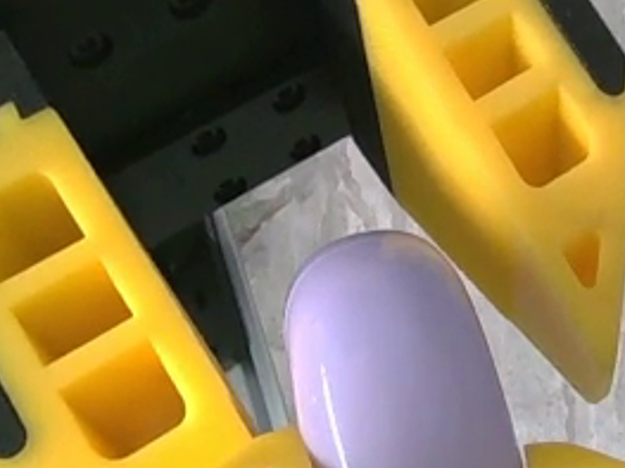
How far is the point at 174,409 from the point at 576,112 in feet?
0.195

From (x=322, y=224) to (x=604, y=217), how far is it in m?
0.407

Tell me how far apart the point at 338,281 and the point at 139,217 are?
0.219ft

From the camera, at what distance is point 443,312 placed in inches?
3.53

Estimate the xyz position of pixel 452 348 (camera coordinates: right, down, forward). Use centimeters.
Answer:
(1.3, 1.1, 8.7)

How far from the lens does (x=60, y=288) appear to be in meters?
0.108

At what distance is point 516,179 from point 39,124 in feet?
0.187

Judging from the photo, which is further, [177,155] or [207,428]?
[177,155]

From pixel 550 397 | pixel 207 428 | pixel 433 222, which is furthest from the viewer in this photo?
pixel 550 397

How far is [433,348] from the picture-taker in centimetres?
8.7

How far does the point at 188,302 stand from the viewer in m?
0.543

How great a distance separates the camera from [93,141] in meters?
0.144

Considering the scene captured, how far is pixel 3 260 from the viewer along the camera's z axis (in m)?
0.112

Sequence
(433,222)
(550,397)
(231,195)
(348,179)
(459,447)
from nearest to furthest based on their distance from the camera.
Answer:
(459,447) → (433,222) → (231,195) → (550,397) → (348,179)

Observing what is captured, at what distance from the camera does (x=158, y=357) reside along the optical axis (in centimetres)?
10.6

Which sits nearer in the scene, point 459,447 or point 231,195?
point 459,447

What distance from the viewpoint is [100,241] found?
0.108 metres

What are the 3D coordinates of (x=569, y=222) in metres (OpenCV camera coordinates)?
(0.031, -0.001, 0.109)

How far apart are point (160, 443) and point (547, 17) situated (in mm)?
69

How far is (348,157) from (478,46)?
1.340 feet

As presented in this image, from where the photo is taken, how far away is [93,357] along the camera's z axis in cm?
10.6

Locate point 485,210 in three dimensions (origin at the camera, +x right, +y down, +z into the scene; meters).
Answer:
(0.021, -0.003, 0.112)

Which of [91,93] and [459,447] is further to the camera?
[91,93]
